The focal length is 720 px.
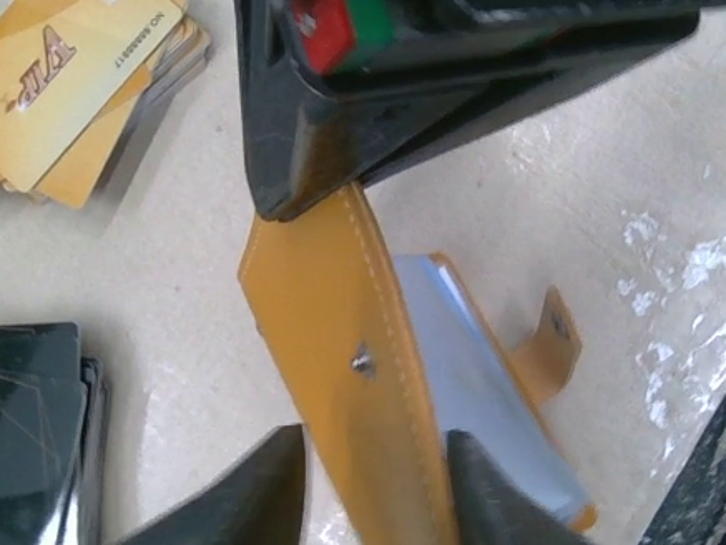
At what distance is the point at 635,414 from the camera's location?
234 mm

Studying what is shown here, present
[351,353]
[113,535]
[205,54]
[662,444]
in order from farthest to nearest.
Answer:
1. [205,54]
2. [113,535]
3. [662,444]
4. [351,353]

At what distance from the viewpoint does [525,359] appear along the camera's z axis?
242mm

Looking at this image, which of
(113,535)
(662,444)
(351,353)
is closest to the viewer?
(351,353)

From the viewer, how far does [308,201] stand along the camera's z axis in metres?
0.142

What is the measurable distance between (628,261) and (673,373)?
0.134 ft

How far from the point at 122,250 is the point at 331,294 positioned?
0.148 m

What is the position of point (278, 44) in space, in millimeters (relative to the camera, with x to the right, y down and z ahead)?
(-14, -38, 123)

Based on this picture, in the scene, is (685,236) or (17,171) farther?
(17,171)

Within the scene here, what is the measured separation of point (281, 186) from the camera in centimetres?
14.0

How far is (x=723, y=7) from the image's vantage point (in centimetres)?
8.2

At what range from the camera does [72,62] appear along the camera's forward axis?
26.4cm

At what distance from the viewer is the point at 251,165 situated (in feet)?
0.489

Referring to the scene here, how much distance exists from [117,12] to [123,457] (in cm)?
15.9

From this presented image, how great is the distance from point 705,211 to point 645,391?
6.6cm

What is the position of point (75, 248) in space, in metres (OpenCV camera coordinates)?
(-0.107, -0.008, 0.276)

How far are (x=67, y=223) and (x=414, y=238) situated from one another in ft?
0.433

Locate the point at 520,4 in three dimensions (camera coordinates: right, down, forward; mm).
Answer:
(15, -24, 66)

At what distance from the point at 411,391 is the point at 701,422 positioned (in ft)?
0.470

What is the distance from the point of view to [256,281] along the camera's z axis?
178mm

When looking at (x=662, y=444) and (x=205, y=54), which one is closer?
(x=662, y=444)

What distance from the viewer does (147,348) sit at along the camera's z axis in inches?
10.44

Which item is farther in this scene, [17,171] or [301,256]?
[17,171]
